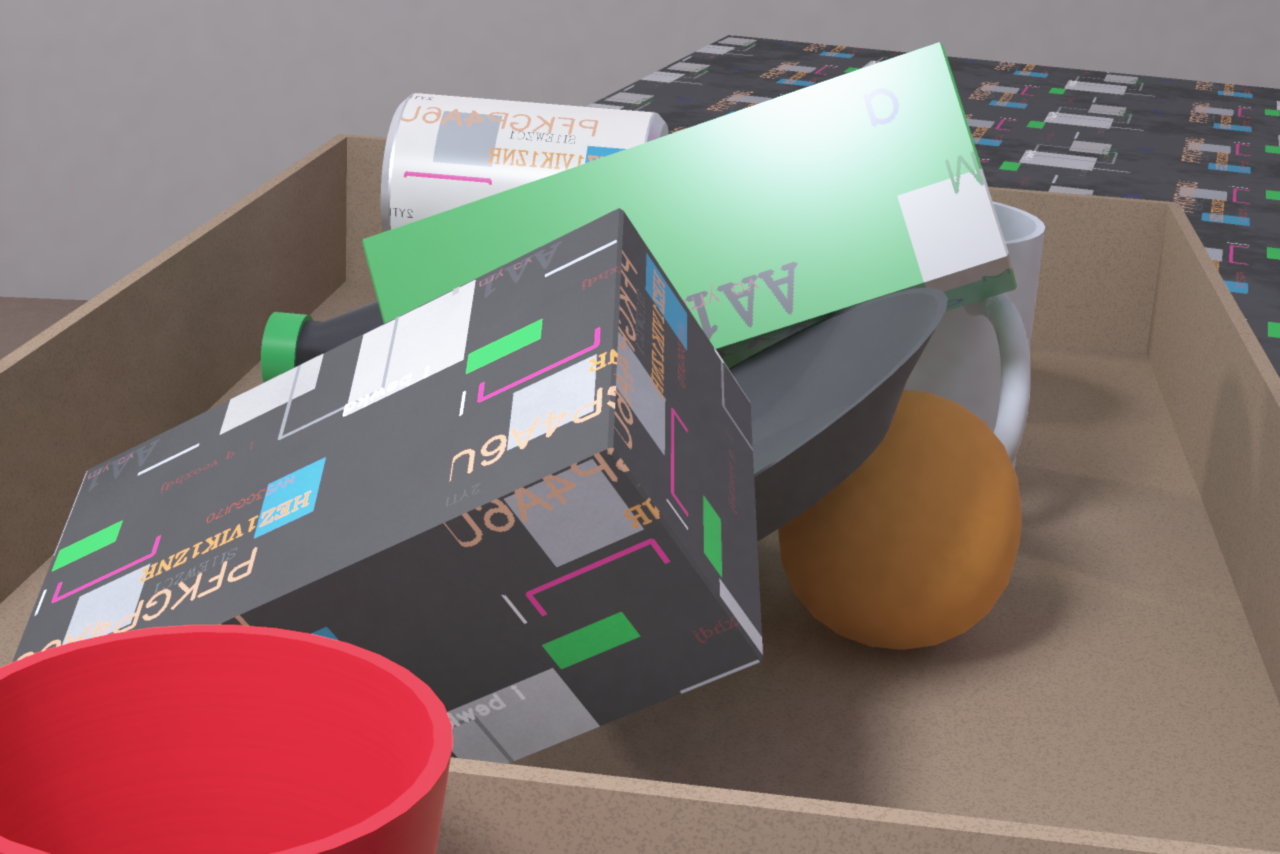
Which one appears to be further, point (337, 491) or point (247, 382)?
point (247, 382)

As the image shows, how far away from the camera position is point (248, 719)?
360 millimetres

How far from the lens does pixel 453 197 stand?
31.68 inches

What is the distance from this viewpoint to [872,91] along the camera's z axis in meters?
0.621

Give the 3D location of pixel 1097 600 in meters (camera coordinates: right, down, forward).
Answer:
(0.152, 0.058, 0.667)

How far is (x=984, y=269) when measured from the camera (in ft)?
2.038

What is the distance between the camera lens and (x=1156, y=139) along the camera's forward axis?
4.942 ft

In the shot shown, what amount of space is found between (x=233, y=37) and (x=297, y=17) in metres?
0.100

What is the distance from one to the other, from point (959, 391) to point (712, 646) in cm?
31.1

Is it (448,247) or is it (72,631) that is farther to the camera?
(448,247)

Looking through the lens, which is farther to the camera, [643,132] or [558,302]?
[643,132]

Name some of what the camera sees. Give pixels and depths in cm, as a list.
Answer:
- box (459, 503): 40.2 cm

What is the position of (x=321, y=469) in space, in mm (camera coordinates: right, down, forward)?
(-71, 9, 444)

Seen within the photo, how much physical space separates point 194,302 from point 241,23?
229.5 cm

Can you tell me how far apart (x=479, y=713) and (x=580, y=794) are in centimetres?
5.1

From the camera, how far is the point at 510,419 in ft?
1.366

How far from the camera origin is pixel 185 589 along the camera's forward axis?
43.6cm

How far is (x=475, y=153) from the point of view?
0.804 meters
